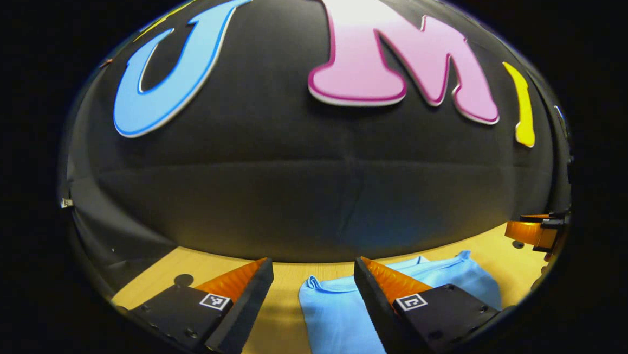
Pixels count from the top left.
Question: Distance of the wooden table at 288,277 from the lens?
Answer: It's about 11.2 in away.

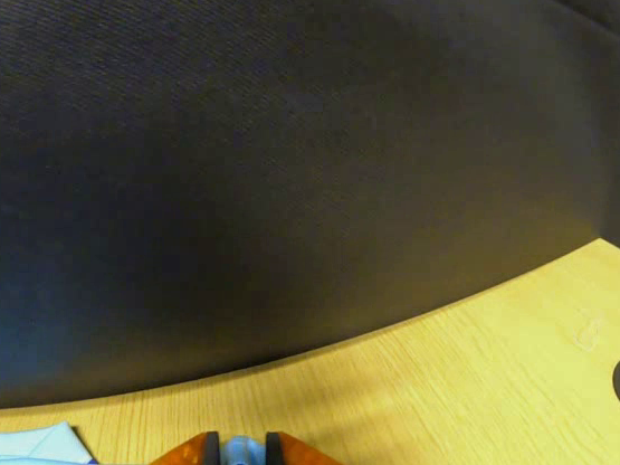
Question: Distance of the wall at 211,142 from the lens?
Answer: It's about 4.3 in away.

